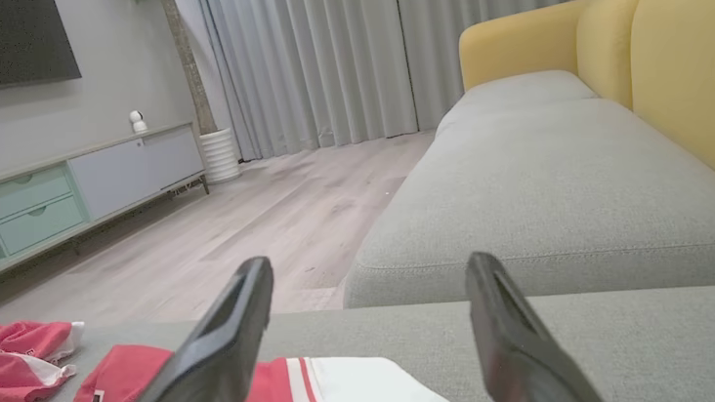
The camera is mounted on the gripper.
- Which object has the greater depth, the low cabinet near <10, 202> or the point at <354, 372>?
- It's the low cabinet near <10, 202>.
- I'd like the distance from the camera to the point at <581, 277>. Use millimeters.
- Somewhere near 578 millimeters.
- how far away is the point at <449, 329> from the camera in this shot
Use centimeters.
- Roughly 40.4 centimeters.
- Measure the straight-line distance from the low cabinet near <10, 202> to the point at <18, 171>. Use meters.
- I get 0.137 meters.
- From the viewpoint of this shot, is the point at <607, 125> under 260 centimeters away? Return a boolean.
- true
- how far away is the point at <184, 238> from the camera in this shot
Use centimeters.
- That's 235.9 centimeters.
